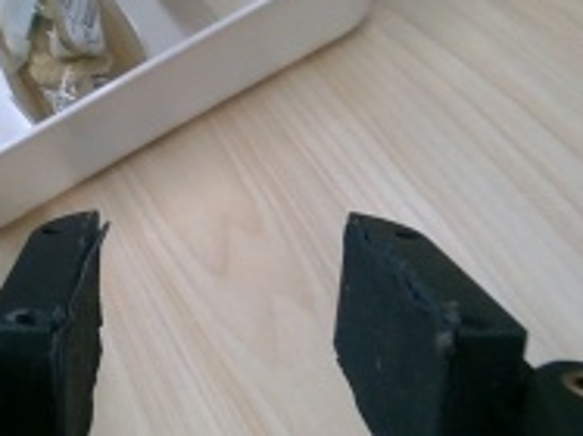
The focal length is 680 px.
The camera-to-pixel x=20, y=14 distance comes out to 26.4 centimetres.
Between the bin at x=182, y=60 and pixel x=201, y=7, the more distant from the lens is pixel x=201, y=7.
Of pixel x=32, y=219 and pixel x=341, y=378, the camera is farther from pixel x=32, y=219.
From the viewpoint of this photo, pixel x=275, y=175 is 28.6 centimetres away.
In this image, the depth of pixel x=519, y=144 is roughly 27.7 centimetres.
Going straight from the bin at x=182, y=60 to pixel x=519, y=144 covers 13.2 centimetres.
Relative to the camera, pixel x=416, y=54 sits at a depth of 31.0 centimetres.
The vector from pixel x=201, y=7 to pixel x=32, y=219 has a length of 14.2 centimetres.
